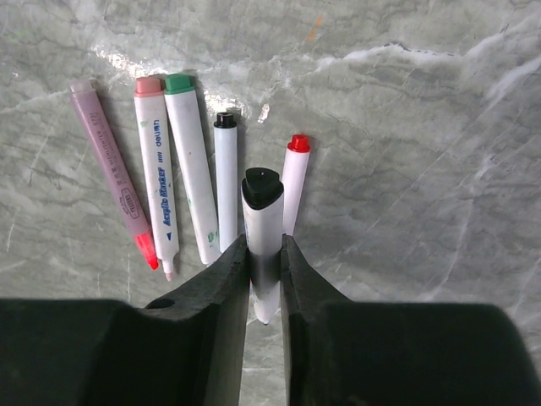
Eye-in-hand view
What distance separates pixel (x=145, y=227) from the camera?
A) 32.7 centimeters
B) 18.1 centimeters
B

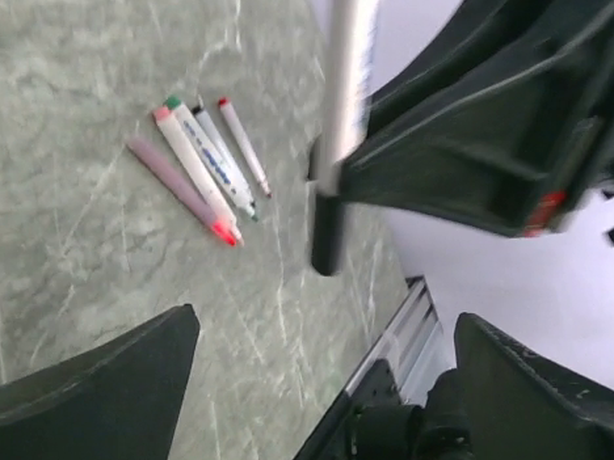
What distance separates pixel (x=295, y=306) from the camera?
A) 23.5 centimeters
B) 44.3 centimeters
B

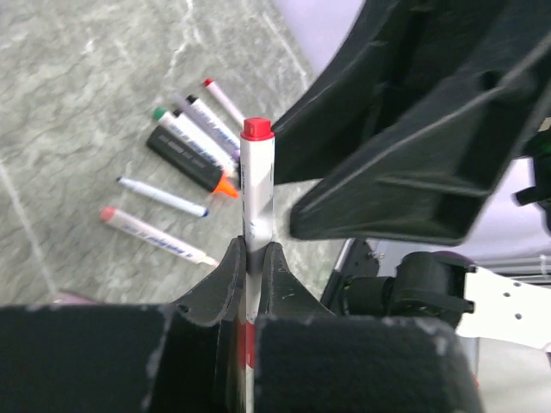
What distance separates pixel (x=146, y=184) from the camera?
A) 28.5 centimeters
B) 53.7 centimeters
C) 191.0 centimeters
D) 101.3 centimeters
A

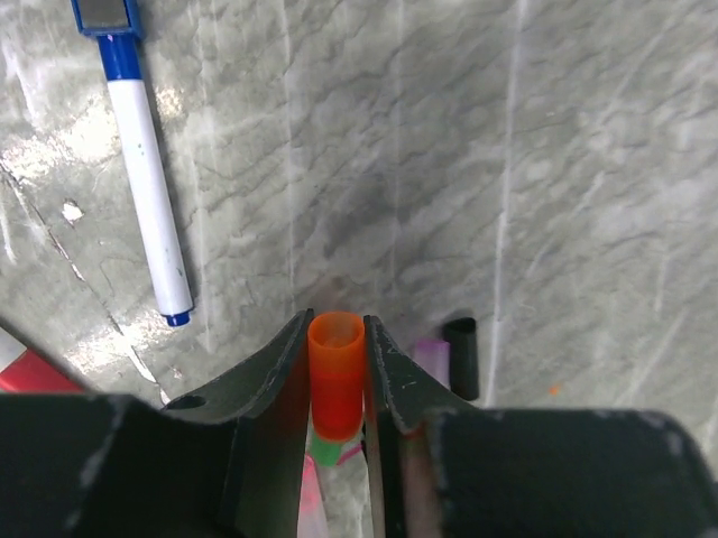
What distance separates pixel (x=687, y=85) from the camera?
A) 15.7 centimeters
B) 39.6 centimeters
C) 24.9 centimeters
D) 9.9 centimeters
A

